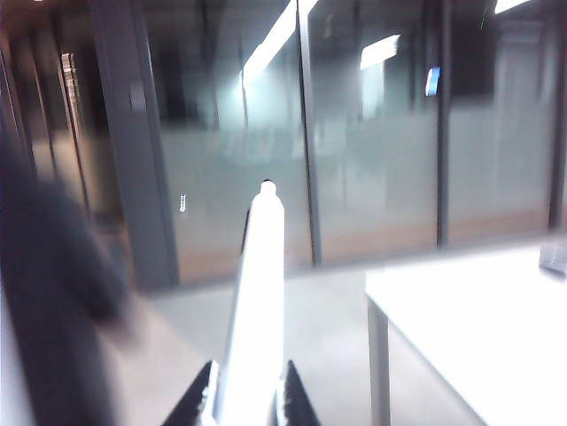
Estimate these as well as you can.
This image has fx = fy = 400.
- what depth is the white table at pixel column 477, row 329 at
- about 2.5 ft
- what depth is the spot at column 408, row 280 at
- about 3.4 ft
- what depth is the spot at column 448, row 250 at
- about 11.3 ft
